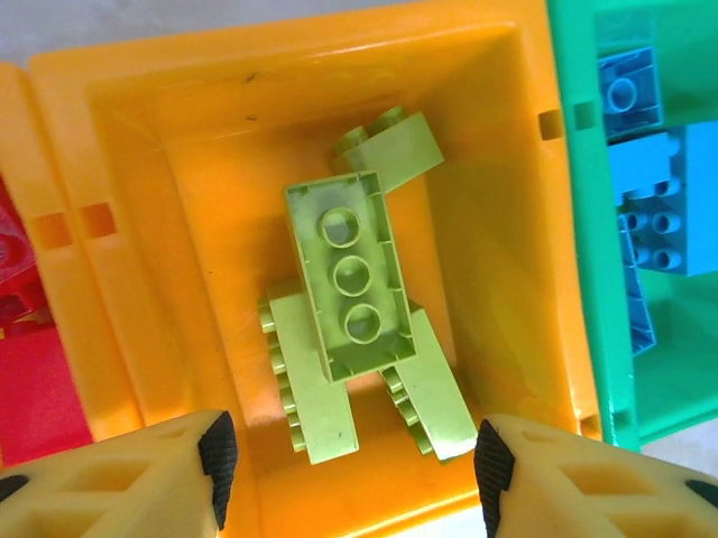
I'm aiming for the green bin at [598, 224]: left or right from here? Right.
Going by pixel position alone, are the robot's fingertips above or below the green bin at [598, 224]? Below.
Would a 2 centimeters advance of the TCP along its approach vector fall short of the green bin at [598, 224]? Yes.
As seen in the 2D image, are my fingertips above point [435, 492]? Yes.
